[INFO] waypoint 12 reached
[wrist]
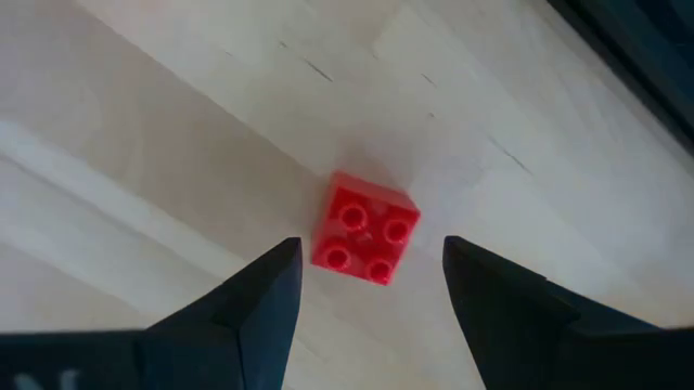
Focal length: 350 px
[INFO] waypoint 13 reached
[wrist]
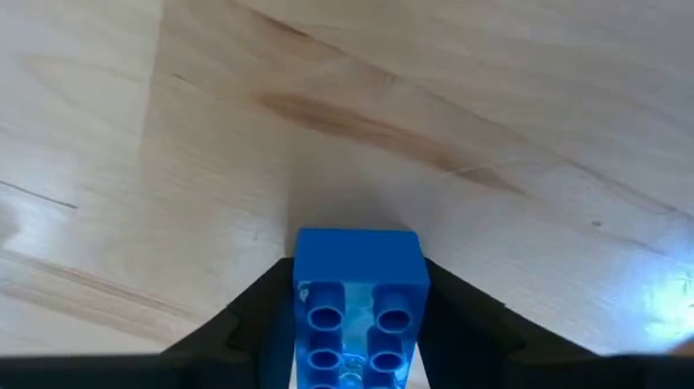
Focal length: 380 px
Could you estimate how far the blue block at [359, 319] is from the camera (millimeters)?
89 mm from the camera.
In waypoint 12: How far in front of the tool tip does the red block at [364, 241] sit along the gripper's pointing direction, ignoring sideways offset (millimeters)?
About 17 mm, forward only.
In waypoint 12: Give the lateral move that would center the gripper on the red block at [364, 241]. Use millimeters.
Roughly 4 mm to the left.
